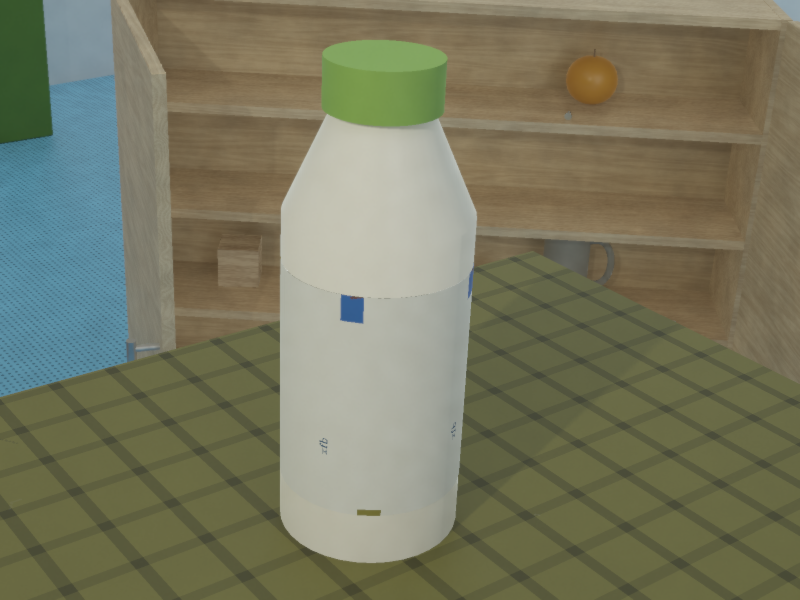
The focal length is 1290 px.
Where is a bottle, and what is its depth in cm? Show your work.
Position in the image: (375, 311)
Edge pixels: (371, 562), (382, 40)
Span in pixels = sqrt((382 - 371)^2 + (562 - 40)^2) = 522 px
Real span: about 13.5 cm
Depth = focal length * real span / span in pixels = 1290 * 13.5 / 522 = 33.4 cm
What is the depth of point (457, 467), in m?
0.35
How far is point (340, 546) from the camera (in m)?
0.34
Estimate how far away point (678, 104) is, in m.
1.74
